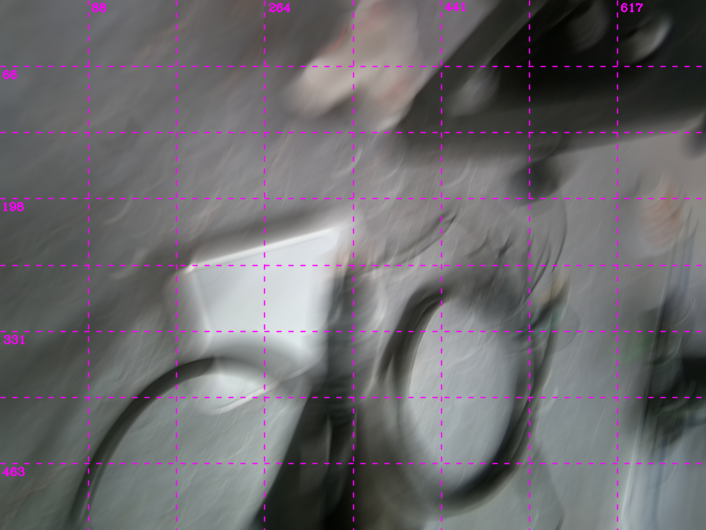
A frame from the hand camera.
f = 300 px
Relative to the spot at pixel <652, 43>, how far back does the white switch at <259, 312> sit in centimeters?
6.5

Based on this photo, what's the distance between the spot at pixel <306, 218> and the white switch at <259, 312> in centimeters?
7.2

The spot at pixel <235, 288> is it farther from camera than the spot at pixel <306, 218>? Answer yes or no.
No

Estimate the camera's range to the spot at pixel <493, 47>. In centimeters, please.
9.6

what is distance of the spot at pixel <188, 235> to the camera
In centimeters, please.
16.0

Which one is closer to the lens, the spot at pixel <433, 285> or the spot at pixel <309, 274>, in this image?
spot at pixel <309, 274>

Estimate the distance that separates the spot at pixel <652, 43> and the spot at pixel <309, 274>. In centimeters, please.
15.4

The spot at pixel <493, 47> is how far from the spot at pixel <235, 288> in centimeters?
14.1

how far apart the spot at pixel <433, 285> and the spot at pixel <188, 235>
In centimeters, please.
18.7

